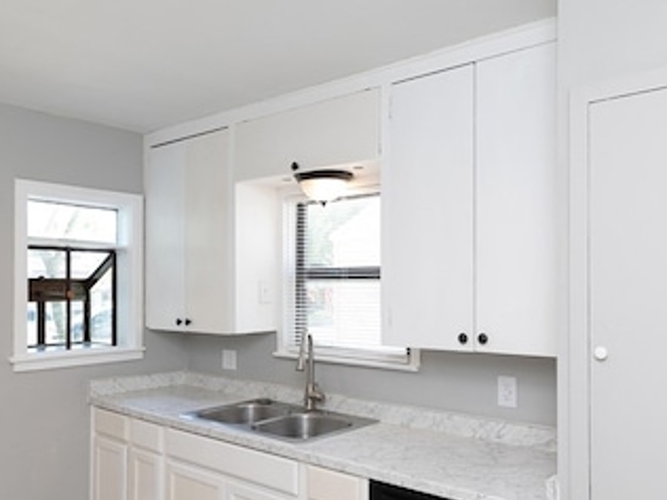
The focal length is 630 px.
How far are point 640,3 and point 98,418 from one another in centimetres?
310

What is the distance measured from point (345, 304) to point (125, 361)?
53.9 inches

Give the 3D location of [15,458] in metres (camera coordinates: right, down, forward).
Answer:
(-1.59, 1.05, 3.08)

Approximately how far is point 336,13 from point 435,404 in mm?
1649

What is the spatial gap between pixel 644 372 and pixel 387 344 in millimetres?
1112

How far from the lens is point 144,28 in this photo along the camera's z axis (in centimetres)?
225

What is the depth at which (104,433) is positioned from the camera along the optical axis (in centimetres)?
330

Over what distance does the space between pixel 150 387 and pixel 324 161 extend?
71.4 inches

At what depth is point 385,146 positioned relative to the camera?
257 cm

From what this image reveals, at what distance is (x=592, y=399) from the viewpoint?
5.47ft

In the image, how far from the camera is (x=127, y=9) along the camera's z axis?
2098 millimetres

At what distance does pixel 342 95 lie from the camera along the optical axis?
8.98ft

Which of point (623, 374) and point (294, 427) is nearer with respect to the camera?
point (623, 374)

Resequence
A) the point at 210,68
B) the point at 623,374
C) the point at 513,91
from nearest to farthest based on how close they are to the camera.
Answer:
the point at 623,374
the point at 513,91
the point at 210,68

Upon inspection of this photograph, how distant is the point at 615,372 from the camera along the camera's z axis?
5.35ft

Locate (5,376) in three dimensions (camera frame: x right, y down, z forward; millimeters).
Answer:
(-1629, 632, 3069)

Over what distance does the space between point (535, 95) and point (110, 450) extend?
2.68 meters

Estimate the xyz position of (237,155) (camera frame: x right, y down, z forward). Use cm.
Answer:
(-49, -48, 320)

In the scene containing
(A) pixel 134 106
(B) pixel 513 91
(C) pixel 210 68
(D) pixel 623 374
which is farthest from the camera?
(A) pixel 134 106

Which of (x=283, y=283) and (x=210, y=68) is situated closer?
(x=210, y=68)

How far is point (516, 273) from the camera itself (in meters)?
2.18

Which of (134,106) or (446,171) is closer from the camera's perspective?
(446,171)

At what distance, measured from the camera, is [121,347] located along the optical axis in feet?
11.8
